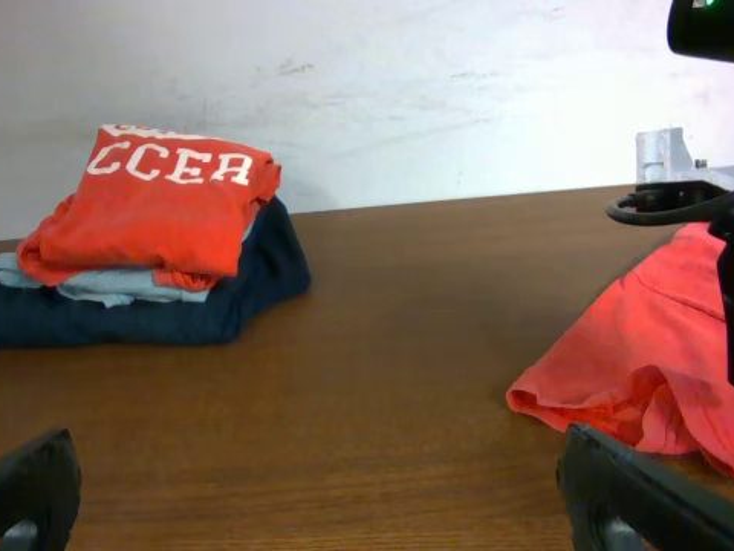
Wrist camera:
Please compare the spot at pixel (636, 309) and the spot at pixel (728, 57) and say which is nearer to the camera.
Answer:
the spot at pixel (728, 57)
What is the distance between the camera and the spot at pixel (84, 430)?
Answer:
325 mm
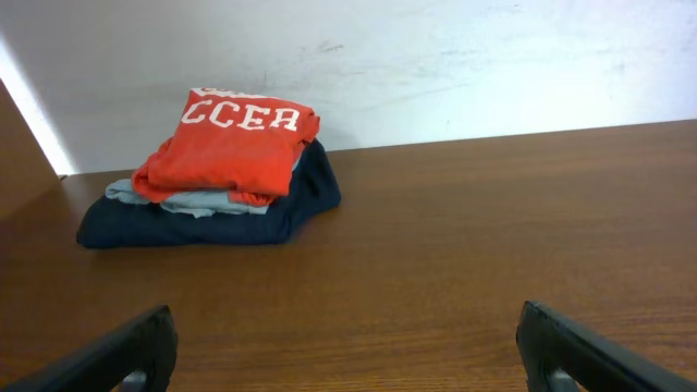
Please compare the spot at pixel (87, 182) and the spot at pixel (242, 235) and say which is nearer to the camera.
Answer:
the spot at pixel (242, 235)
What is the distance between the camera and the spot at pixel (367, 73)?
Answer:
565 mm
